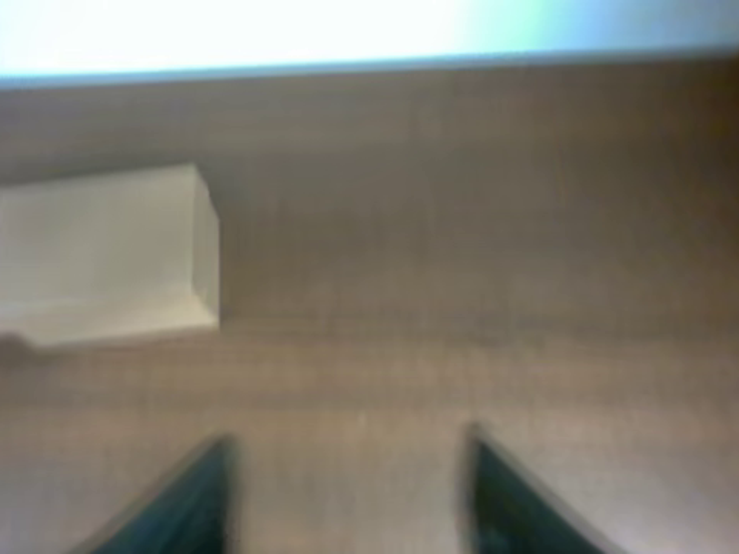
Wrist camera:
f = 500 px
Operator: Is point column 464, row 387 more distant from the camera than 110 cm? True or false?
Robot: false
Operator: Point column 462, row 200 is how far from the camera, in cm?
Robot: roughly 59.5 cm
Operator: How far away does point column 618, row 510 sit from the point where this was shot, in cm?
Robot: roughly 44.5 cm
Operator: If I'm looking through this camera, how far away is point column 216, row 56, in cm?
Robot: roughly 68.2 cm
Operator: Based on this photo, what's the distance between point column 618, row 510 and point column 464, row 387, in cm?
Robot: roughly 16.7 cm
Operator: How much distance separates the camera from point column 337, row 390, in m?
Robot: roughly 0.492 m
